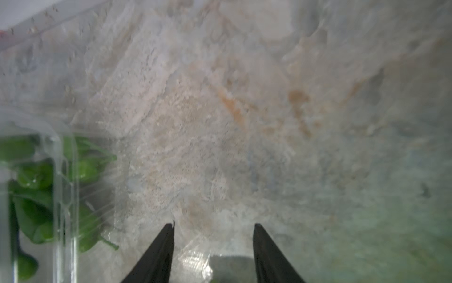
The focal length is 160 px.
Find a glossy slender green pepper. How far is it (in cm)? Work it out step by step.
Pixel: (35, 218)
Edges: (30, 200), (40, 243)
Size in the image = sqrt((40 - 30)^2 + (243 - 200)^2) = 44 px
Physical size ≈ 3.5 cm
Depth = focal length * physical size / size in the image = 160 * 3.5 / 44 = 12.7 cm
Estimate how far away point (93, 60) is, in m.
0.151
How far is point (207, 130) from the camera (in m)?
0.123
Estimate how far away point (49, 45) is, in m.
0.168
